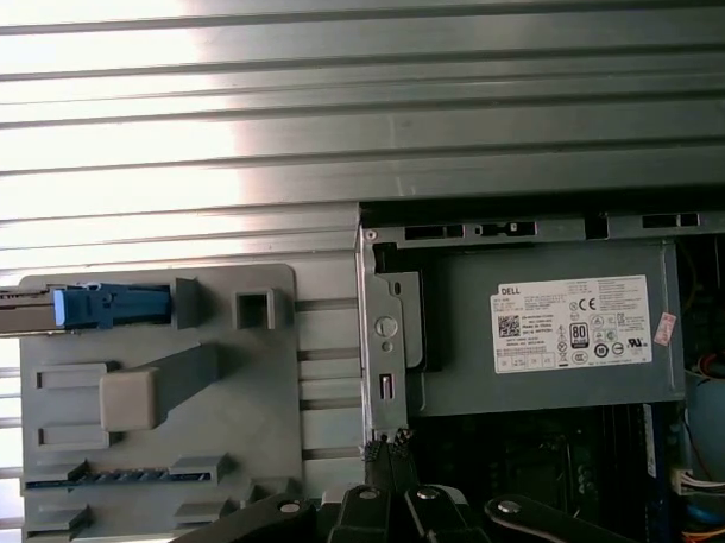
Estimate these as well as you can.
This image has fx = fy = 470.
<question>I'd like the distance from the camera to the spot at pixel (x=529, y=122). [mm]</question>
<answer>Somewhere near 389 millimeters.</answer>
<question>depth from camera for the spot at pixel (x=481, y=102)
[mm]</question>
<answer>It's 389 millimeters away.</answer>
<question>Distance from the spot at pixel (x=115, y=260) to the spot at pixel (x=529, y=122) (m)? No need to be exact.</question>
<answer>I'd say 0.36 meters.</answer>
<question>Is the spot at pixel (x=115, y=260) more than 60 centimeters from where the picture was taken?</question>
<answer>no</answer>
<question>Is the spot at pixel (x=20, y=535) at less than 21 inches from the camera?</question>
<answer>yes</answer>
